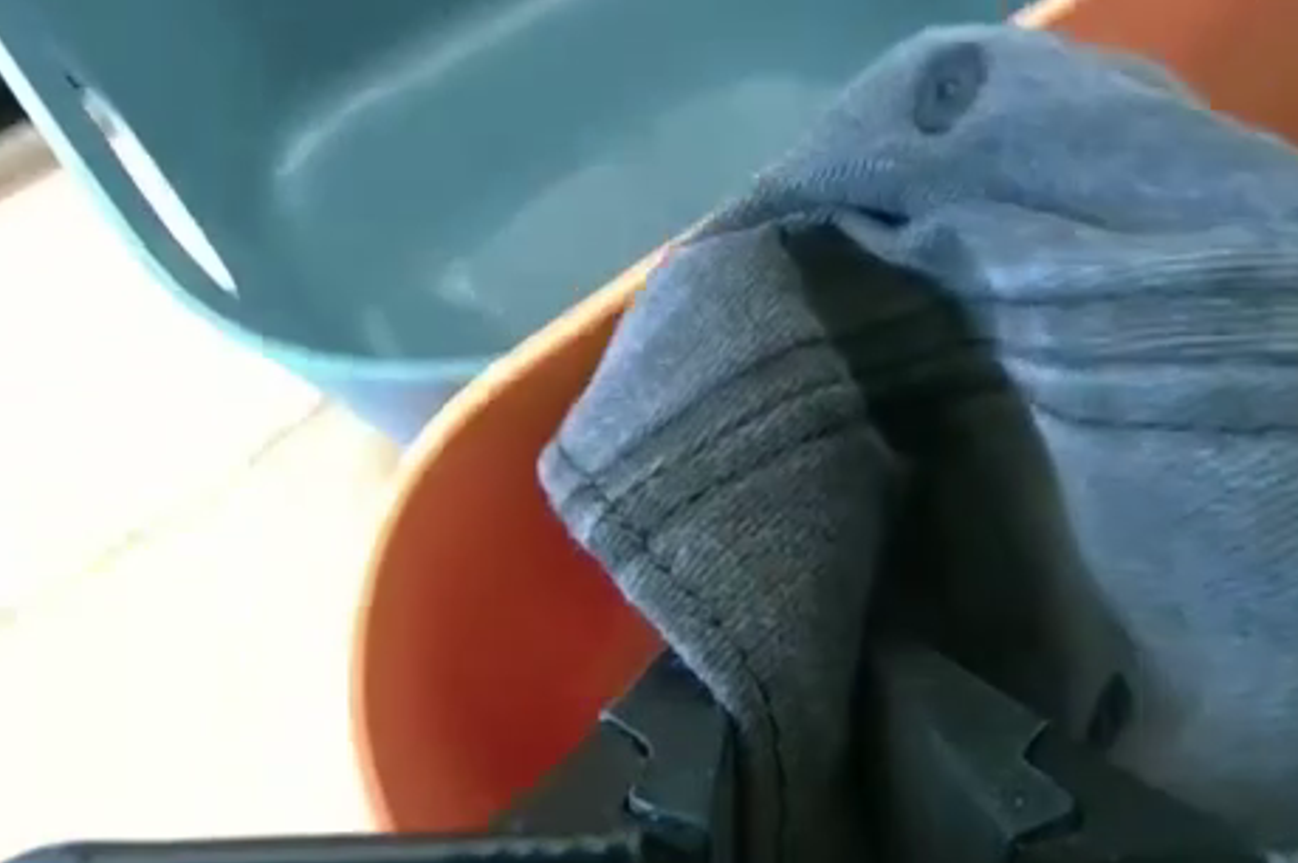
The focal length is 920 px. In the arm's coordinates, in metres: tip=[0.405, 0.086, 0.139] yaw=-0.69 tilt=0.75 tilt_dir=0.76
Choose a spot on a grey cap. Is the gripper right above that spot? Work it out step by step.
Grey cap: at (771, 540)
Going straight down, the gripper lands at: (806, 651)
Gap right in the picture ≈ -0.008 m
Gap up in the picture ≈ 0.005 m
Picture right, in the arm's axes = (cos(yaw), sin(yaw)) = (cos(-0.69), sin(-0.69)) = (0.771, -0.637)
Picture up, in the arm's axes = (-sin(yaw), cos(yaw)) = (0.637, 0.771)
Move = gap right * picture right + gap up * picture up = -0.008 * (0.771, -0.637) + 0.005 * (0.637, 0.771) = (-0.003, 0.009) m
Goal = tip + move = (0.405, 0.086) + (-0.003, 0.009) = (0.402, 0.095) m
Distance to move = sqrt((-0.003)^2 + 0.009^2) = 0.009 m
Lined up (within 0.02 m)? 0.009 < 0.02, so yes
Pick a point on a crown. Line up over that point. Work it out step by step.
Crown: at (1279, 286)
Going straight down, the gripper lands at: (806, 651)
Gap right in the picture ≈ 0.039 m
Gap up in the picture ≈ 0.027 m
Picture right, in the arm's axes = (cos(yaw), sin(yaw)) = (cos(-0.69), sin(-0.69)) = (0.771, -0.637)
Picture up, in the arm's axes = (-sin(yaw), cos(yaw)) = (0.637, 0.771)
Move = gap right * picture right + gap up * picture up = 0.039 * (0.771, -0.637) + 0.027 * (0.637, 0.771) = (0.047, -0.004) m
Goal = tip + move = (0.405, 0.086) + (0.047, -0.004) = (0.452, 0.082) m
Distance to move = sqrt(0.047^2 + (-0.004)^2) = 0.047 m
Already lined up (within 0.02 m)? 0.047 >= 0.02, so no
